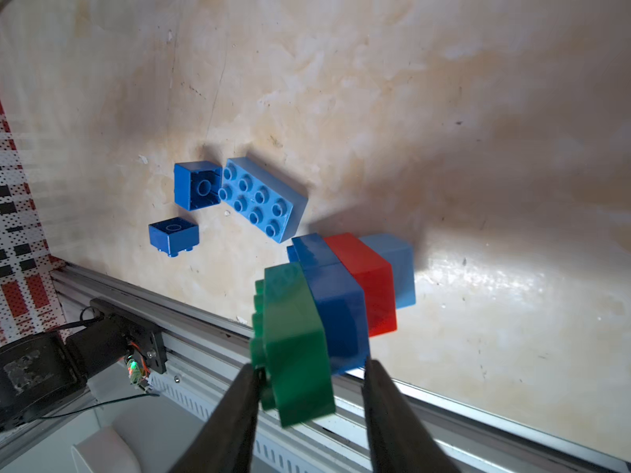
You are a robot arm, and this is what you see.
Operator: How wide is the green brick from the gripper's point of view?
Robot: Looks like 2.5 cm.
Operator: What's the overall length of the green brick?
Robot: around 6.4 cm
